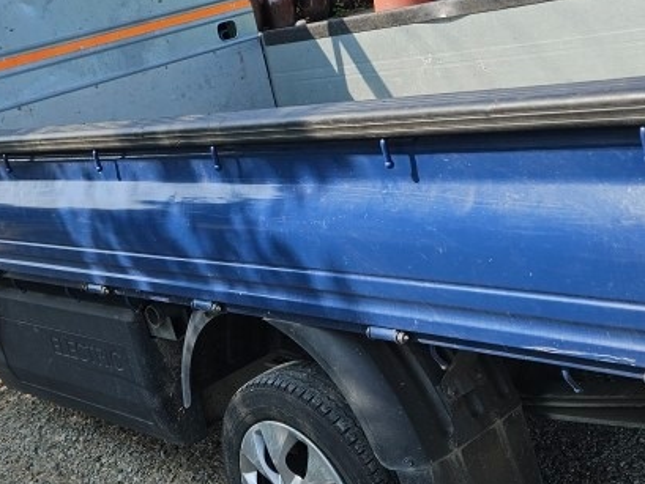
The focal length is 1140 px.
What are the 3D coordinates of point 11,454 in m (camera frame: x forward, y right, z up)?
(4.61, -1.25, -0.85)

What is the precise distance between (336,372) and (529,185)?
770mm

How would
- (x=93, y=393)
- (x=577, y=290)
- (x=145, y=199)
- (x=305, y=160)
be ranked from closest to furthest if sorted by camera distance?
(x=577, y=290)
(x=305, y=160)
(x=145, y=199)
(x=93, y=393)

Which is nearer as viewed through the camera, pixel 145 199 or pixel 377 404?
pixel 377 404

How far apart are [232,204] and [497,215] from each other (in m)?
0.82

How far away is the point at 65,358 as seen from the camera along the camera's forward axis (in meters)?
3.92

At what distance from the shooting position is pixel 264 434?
121 inches

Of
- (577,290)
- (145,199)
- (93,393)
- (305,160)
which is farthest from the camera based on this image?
(93,393)

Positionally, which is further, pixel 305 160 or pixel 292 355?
pixel 292 355

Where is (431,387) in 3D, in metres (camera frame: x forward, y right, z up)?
(2.65, 0.25, -0.33)

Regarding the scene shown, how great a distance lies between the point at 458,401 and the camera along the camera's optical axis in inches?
105

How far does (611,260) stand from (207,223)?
3.86 ft

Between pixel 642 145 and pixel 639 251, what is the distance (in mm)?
199

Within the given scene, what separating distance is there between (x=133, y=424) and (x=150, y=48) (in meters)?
1.82

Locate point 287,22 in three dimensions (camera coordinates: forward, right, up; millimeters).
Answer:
(10181, -314, 1983)

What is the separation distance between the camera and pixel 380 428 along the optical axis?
8.75ft

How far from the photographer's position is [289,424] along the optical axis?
9.64 feet

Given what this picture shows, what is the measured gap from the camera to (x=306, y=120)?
8.27 feet

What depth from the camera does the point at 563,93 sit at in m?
2.07

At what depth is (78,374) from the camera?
388 cm

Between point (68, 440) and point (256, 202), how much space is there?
2249 millimetres

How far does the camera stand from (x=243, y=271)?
2875mm

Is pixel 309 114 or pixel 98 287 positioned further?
pixel 98 287
